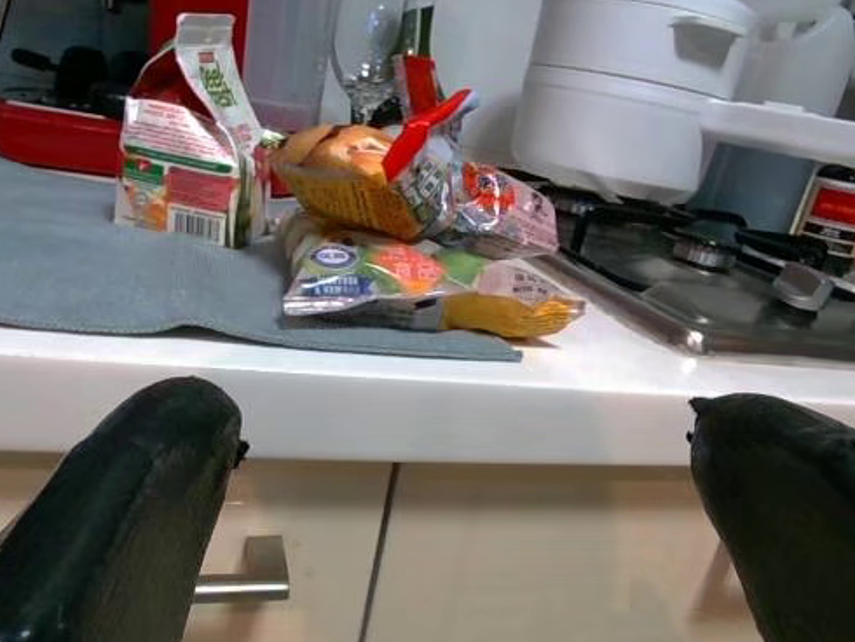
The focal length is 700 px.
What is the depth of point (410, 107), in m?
0.305
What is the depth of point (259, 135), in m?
0.407
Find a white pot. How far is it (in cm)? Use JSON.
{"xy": [648, 27], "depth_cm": 56.3}
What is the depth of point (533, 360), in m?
0.298
